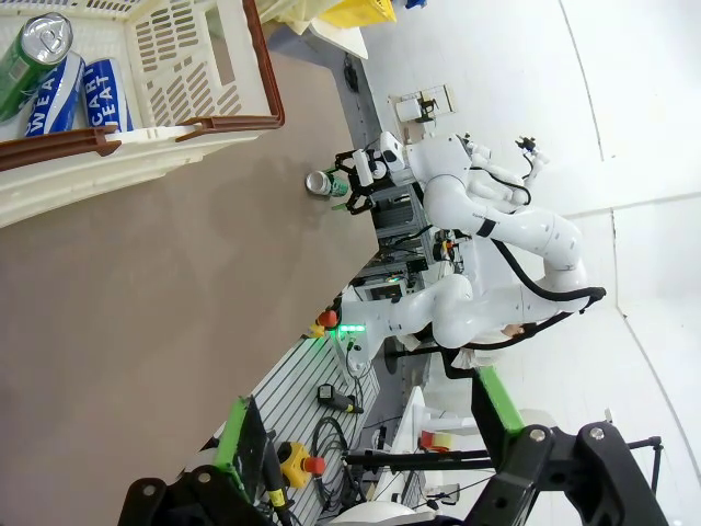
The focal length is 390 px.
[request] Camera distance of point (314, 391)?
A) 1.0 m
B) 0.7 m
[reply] A) 1.0 m
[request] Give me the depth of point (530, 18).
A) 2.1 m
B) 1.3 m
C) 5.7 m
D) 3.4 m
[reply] D) 3.4 m
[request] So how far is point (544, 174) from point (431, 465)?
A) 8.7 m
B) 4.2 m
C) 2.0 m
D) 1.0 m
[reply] B) 4.2 m
